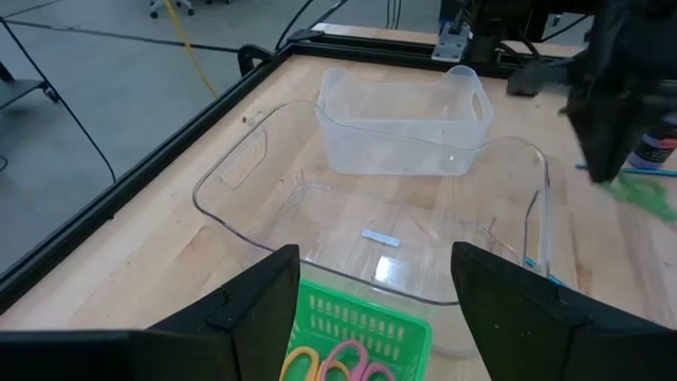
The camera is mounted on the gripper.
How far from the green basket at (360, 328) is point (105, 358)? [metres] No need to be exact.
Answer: 0.24m
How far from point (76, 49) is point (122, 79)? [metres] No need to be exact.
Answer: 1.05m
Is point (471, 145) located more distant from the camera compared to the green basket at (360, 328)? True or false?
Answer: True
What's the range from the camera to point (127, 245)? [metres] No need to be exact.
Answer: 0.36m
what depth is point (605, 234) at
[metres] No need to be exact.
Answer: 0.35m
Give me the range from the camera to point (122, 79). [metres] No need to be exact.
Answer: 2.67m
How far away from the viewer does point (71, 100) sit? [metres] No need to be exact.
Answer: 2.47m
